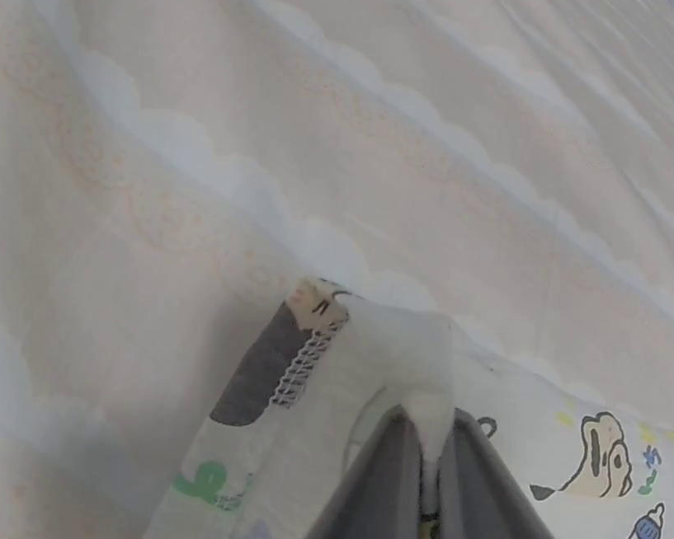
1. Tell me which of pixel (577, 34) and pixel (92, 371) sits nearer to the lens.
In the comparison between pixel (577, 34) and pixel (92, 371), the closer to the camera is pixel (92, 371).
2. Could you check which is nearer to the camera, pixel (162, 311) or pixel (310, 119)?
Between pixel (162, 311) and pixel (310, 119), the one that comes first in depth is pixel (162, 311).
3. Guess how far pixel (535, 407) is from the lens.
The distance between the camera and pixel (535, 407) comes out to 112 millimetres.
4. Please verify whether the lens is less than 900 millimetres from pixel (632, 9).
Yep
